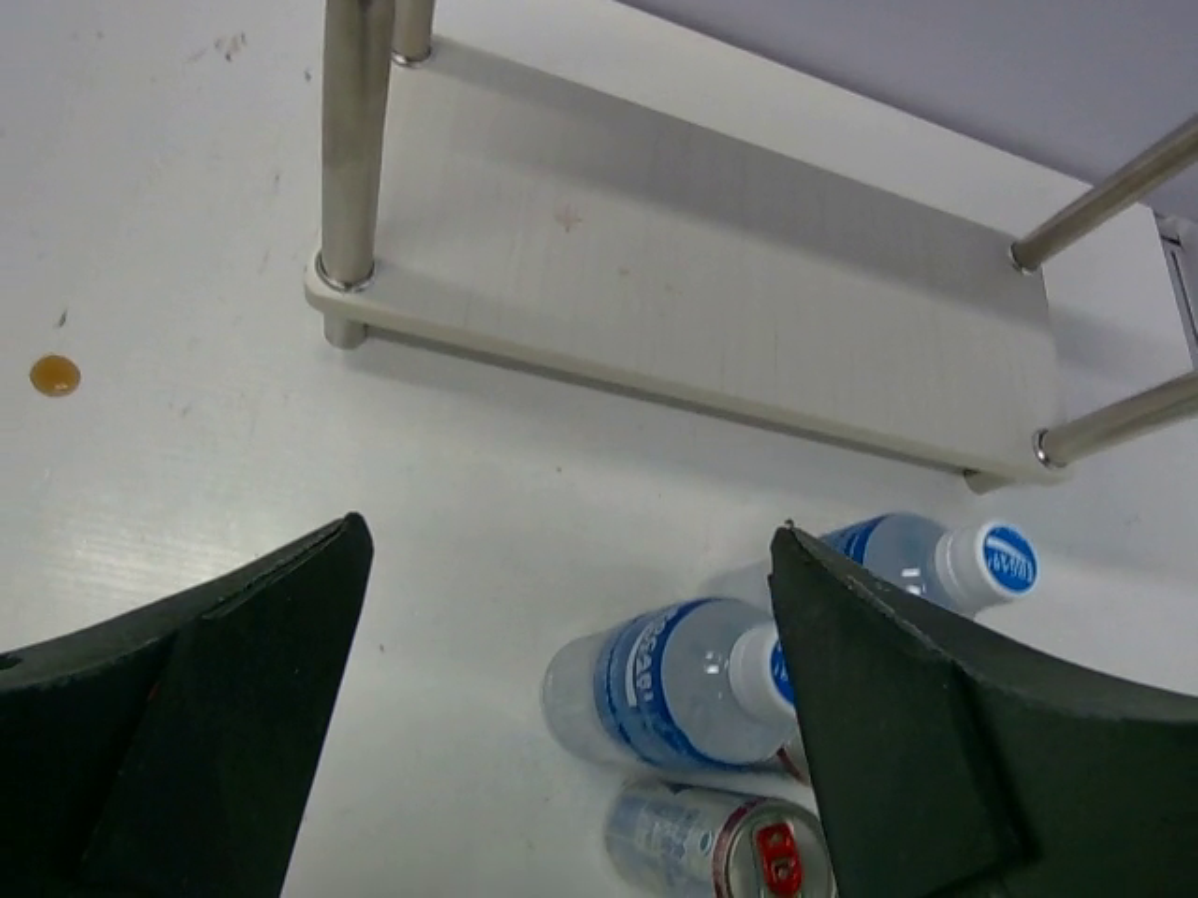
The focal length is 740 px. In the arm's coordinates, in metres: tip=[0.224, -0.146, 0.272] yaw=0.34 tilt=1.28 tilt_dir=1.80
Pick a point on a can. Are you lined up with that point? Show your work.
Can: at (680, 840)
Going straight down, the gripper lands at: (407, 662)
Error right in the picture ~ 0.108 m
Error up in the picture ~ -0.076 m
Picture right, in the arm's axes = (cos(yaw), sin(yaw)) = (cos(0.34), sin(0.34)) = (0.943, 0.333)
Picture up, in the arm's axes = (-sin(yaw), cos(yaw)) = (-0.333, 0.943)
Move = error right * picture right + error up * picture up = 0.108 * (0.943, 0.333) + (-0.076) * (-0.333, 0.943) = (0.127, -0.036) m
Target = tip + move = (0.224, -0.146) + (0.127, -0.036) = (0.351, -0.182) m
Length of the move = sqrt(0.127**2 + (-0.036)**2) = 0.132 m
Lined up (within 0.02 m)? 0.132 >= 0.02, so no
